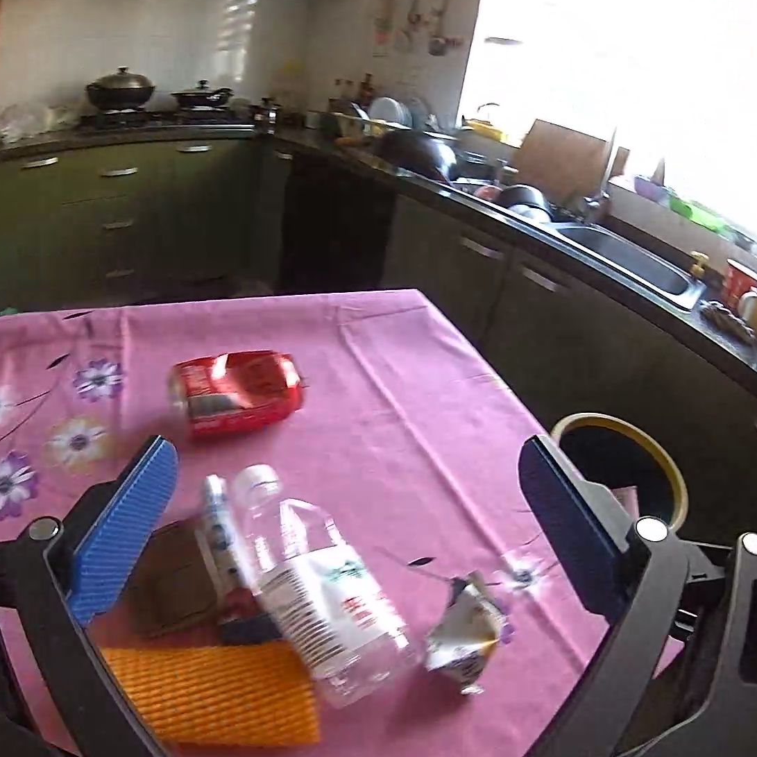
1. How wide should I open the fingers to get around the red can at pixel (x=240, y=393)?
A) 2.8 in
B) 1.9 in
A
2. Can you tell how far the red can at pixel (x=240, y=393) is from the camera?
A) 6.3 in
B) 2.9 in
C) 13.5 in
C
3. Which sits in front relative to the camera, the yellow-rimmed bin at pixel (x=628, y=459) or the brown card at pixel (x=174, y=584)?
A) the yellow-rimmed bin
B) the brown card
B
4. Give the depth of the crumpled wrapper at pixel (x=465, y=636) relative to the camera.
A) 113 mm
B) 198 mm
B
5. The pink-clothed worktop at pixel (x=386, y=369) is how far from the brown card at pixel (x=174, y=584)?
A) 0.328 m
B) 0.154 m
A
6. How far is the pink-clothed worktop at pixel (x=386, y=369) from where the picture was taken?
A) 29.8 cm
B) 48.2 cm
B
